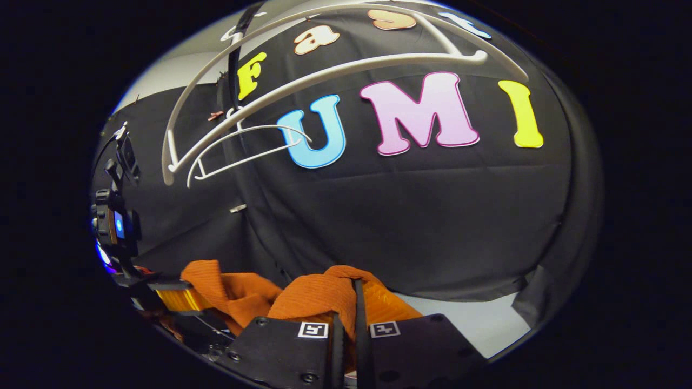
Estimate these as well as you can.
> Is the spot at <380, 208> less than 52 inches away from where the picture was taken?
yes
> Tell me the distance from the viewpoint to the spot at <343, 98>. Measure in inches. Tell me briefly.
The estimated depth of the spot at <343, 98> from the camera is 19.7 inches.
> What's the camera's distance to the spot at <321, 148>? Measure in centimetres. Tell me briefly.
Seen from the camera, the spot at <321, 148> lies at a depth of 58.9 centimetres.
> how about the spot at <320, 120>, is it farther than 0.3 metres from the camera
yes
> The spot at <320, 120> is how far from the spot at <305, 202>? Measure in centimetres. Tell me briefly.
As the crow flies, the spot at <305, 202> to the spot at <320, 120> is 36.6 centimetres.
